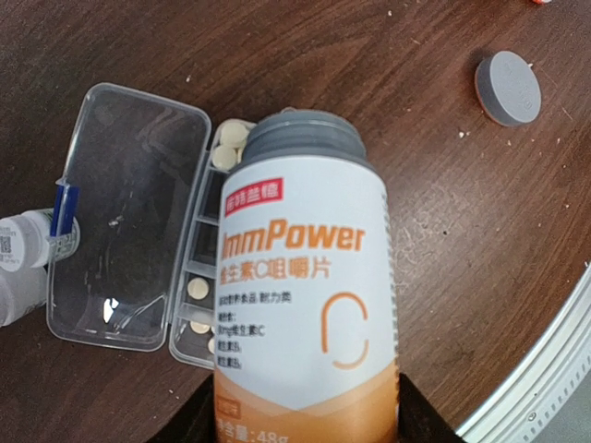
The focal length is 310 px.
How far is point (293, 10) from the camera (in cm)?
15.2
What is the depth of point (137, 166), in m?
0.15
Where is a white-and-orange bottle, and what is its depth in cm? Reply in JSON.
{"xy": [307, 337], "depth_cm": 6.2}
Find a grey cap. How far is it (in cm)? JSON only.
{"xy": [508, 87], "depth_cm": 15.7}
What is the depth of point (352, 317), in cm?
6.5
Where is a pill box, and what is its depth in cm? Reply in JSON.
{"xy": [140, 184], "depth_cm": 15.2}
